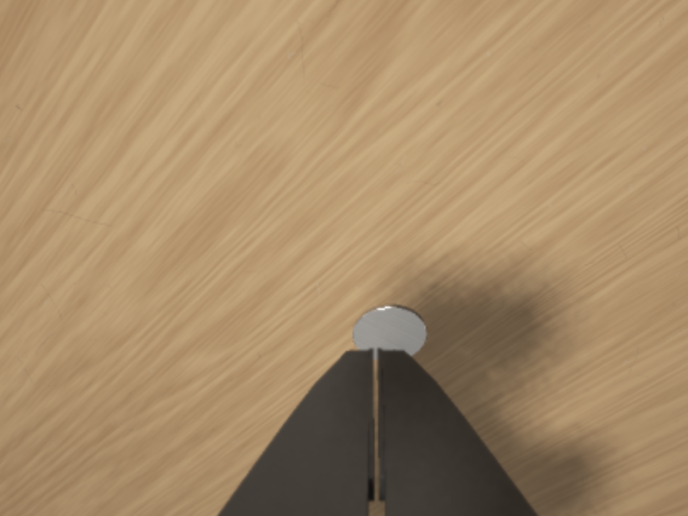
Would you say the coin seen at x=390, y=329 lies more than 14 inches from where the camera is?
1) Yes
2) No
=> 2) No
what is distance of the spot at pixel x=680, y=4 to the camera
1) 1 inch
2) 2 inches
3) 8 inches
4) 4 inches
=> 4) 4 inches
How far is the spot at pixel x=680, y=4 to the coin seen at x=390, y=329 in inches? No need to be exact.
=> 5 inches.
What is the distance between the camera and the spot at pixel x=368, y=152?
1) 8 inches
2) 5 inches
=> 2) 5 inches
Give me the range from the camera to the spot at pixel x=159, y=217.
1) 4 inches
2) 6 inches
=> 2) 6 inches
